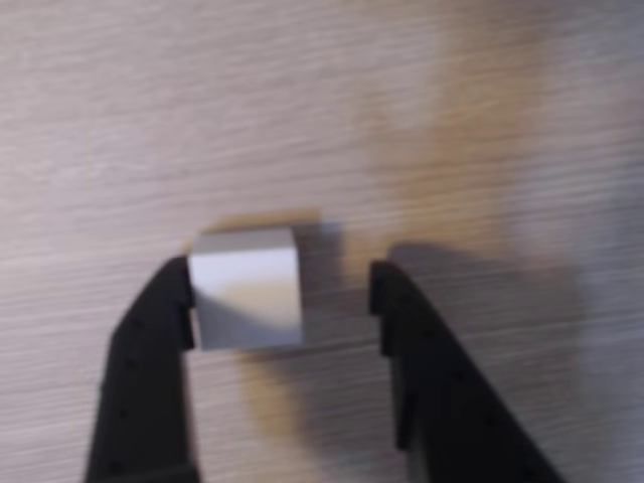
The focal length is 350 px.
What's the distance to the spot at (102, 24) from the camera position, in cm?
9.7 centimeters or so.
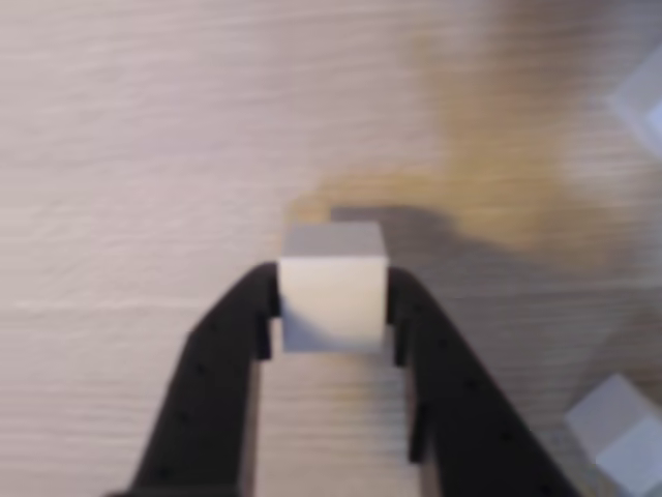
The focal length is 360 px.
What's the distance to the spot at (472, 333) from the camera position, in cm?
13.3 centimeters or so.
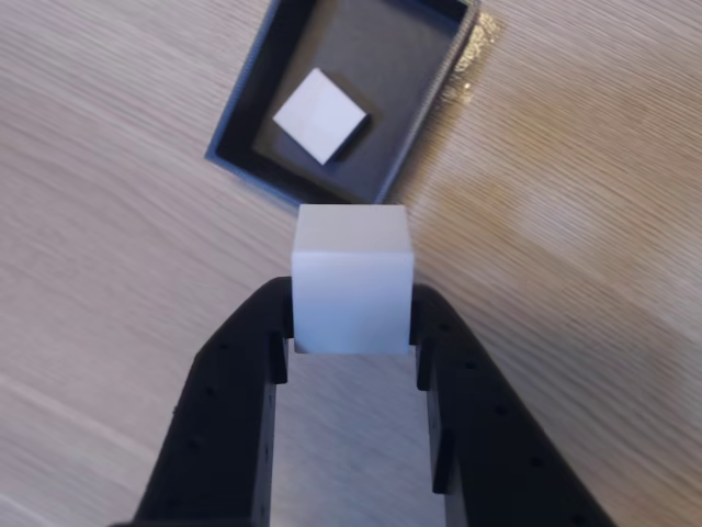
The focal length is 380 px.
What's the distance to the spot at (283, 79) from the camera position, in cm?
15.7 centimeters or so.
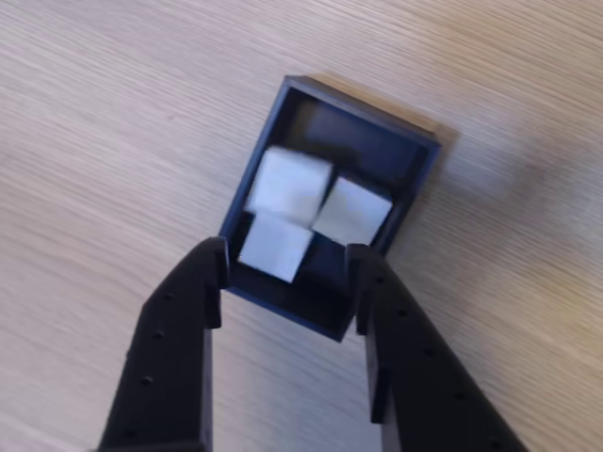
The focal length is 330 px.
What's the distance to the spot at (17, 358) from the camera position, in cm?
16.2 centimeters or so.
